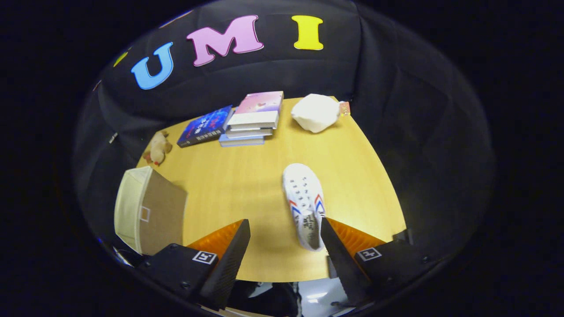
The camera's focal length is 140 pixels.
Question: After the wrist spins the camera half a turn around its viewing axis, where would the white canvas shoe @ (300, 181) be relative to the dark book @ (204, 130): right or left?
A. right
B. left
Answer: B.

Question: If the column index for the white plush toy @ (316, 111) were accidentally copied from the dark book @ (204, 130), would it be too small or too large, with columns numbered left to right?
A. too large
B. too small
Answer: B.

